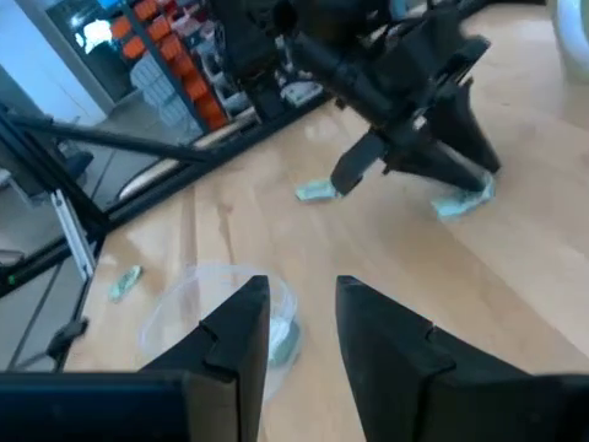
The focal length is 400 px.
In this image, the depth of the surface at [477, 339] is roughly 10 in.
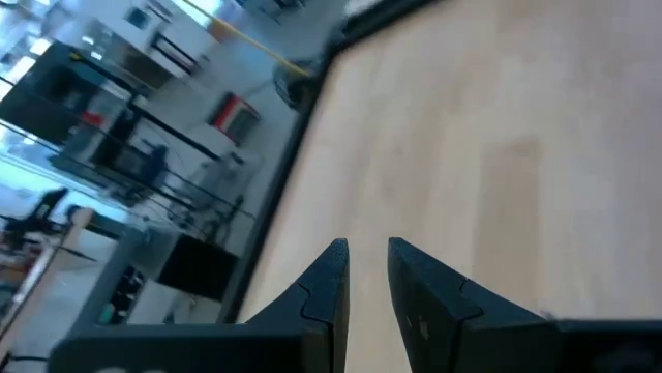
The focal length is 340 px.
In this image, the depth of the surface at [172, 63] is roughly 155 in.
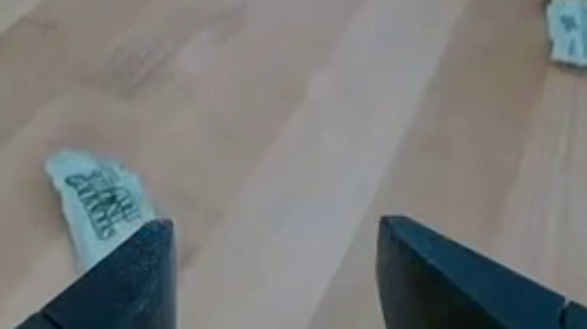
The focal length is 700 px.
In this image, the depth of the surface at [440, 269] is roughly 3 in.
